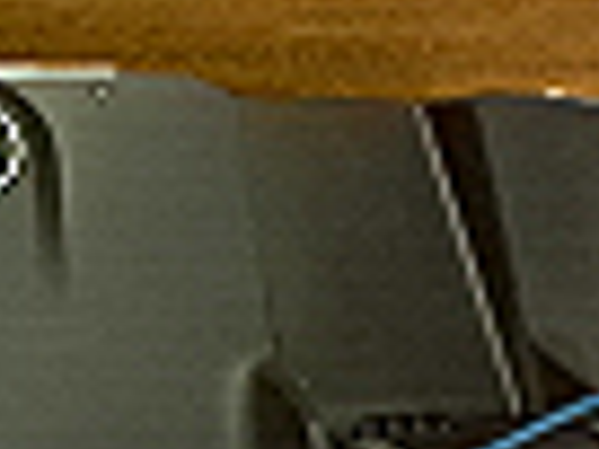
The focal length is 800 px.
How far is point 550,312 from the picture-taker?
589mm

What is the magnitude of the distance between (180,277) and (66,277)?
6.9cm

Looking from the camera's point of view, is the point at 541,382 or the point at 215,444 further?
the point at 541,382

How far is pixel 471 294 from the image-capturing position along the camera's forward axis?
0.60 m

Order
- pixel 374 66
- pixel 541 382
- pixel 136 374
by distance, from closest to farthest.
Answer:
pixel 136 374, pixel 541 382, pixel 374 66

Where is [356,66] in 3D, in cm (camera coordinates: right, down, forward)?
(5.7, -16.9, 90.7)

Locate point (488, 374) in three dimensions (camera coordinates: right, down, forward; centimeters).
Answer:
(12.9, 10.6, 58.1)

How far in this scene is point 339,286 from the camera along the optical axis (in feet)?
1.83

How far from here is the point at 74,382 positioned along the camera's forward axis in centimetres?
42.3

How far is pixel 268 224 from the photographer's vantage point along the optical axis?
55.3cm

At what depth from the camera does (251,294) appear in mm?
486

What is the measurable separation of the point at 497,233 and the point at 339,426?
18.7 centimetres

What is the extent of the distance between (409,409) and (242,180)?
0.617ft

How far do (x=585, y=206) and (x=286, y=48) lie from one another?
1.144 feet

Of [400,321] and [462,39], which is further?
[462,39]

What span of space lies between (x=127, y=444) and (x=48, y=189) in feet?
0.51

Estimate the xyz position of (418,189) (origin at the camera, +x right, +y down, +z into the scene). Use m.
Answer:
(0.085, -0.025, 0.626)

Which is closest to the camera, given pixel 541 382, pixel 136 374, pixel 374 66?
pixel 136 374

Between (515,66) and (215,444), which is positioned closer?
(215,444)

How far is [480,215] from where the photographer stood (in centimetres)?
61.2

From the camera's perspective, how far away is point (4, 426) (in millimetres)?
400

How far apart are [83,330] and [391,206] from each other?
263mm

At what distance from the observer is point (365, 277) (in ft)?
1.87
